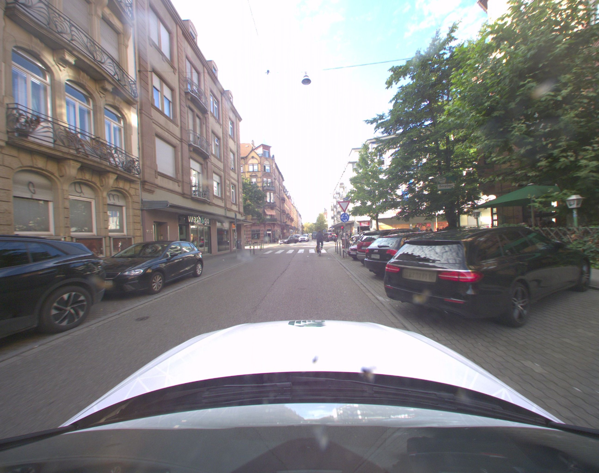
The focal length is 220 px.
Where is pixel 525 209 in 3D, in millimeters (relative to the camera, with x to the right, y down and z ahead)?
(12450, -1431, 12571)

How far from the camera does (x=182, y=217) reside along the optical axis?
14.2 meters

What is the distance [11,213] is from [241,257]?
10.8 meters

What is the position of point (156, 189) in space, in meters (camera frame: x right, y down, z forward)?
(-7.85, -2.42, 11.96)

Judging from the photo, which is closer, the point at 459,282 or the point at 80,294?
the point at 459,282

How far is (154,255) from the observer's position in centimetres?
786

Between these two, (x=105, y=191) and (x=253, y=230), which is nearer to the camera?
(x=105, y=191)

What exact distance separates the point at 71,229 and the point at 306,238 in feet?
136

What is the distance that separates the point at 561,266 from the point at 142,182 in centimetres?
1467

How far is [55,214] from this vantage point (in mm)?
7397

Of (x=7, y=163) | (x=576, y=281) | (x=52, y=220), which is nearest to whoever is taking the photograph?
(x=576, y=281)

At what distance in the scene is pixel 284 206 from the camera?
70301mm

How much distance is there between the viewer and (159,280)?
632 centimetres

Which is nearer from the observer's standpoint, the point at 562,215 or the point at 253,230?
the point at 562,215

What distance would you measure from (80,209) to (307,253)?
1334cm

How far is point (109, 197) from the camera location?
9.44 meters

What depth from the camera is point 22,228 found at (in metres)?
6.61

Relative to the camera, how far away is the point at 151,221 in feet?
36.9

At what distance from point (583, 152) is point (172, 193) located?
672 inches

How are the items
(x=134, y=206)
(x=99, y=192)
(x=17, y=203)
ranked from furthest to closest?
(x=134, y=206) > (x=99, y=192) > (x=17, y=203)

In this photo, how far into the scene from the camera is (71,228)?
7693 millimetres

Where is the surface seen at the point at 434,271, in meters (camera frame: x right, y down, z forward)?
(2.00, 0.55, 3.42)

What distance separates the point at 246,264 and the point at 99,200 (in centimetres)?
668
